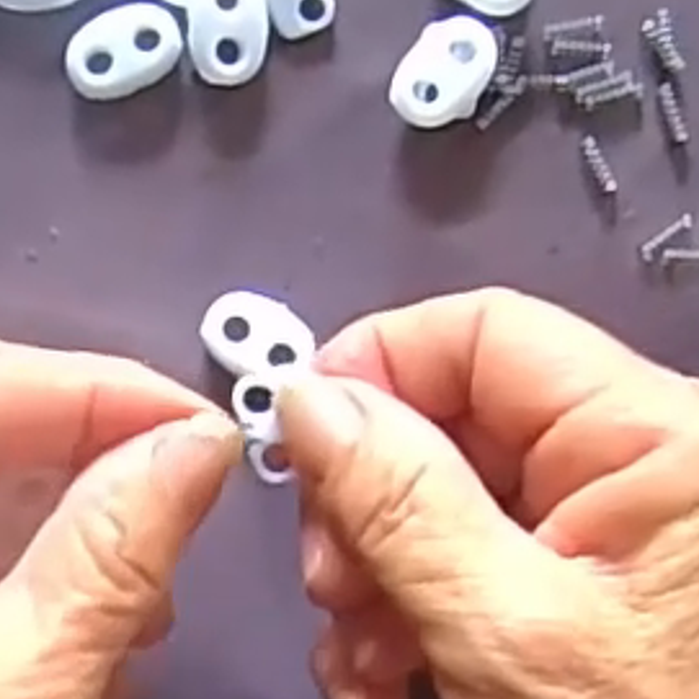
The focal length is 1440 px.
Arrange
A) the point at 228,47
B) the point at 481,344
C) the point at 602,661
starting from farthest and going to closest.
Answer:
the point at 228,47 → the point at 481,344 → the point at 602,661

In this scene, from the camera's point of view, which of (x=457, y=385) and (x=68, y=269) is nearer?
(x=457, y=385)

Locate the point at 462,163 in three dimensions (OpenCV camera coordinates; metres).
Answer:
(0.022, -0.036, 0.281)

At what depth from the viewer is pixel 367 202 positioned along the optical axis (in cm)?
28.0

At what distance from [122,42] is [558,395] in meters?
0.11

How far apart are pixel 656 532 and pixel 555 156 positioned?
9.6cm

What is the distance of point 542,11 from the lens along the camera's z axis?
0.28m

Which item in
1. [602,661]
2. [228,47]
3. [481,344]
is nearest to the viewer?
[602,661]

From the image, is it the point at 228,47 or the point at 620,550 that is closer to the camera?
the point at 620,550

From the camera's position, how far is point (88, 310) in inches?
10.98

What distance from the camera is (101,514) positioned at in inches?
8.66

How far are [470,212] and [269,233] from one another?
0.130ft

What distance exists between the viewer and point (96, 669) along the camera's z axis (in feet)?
0.71

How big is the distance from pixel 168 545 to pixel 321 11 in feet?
0.37

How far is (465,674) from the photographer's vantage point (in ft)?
0.67

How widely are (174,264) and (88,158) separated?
0.03 metres

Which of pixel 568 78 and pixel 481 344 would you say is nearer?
pixel 481 344

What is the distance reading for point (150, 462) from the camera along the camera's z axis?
0.742 feet

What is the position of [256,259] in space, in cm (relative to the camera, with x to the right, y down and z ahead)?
(-1.8, -1.8, 27.9)

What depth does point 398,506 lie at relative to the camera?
8.44 inches

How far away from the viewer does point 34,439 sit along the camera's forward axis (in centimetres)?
22.2

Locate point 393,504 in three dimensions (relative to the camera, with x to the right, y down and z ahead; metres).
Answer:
(0.006, 0.023, 0.215)
